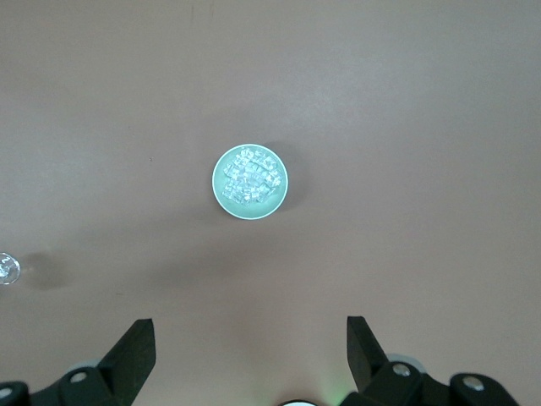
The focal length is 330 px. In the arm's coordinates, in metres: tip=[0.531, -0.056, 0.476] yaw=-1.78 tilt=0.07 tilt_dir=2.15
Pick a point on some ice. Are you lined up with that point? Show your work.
Ice: at (248, 179)
Spot straight below the gripper: (276, 197)
Error right in the image ~ -0.050 m
Error up in the image ~ 0.032 m
Image right, in the arm's axes = (cos(yaw), sin(yaw)) = (cos(-1.78), sin(-1.78)) = (-0.208, -0.978)
Image up, in the arm's axes = (-sin(yaw), cos(yaw)) = (0.978, -0.208)
Move = error right * image right + error up * image up = -0.050 * (-0.208, -0.978) + 0.032 * (0.978, -0.208) = (0.042, 0.042) m
Goal = tip + move = (0.531, -0.056) + (0.042, 0.042) = (0.573, -0.014) m
Length of the move = sqrt(0.042**2 + 0.042**2) = 0.059 m
Lined up (within 0.02 m)? 0.059 >= 0.02, so no
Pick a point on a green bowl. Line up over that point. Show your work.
Green bowl: at (218, 174)
Spot straight below the gripper: (276, 197)
Error right in the image ~ -0.103 m
Error up in the image ~ 0.043 m
Image right, in the arm's axes = (cos(yaw), sin(yaw)) = (cos(-1.78), sin(-1.78)) = (-0.208, -0.978)
Image up, in the arm's axes = (-sin(yaw), cos(yaw)) = (0.978, -0.208)
Move = error right * image right + error up * image up = -0.103 * (-0.208, -0.978) + 0.043 * (0.978, -0.208) = (0.063, 0.092) m
Goal = tip + move = (0.531, -0.056) + (0.063, 0.092) = (0.594, 0.036) m
Length of the move = sqrt(0.063**2 + 0.092**2) = 0.112 m
Lined up before the move (within 0.02 m)? 0.112 >= 0.02, so no
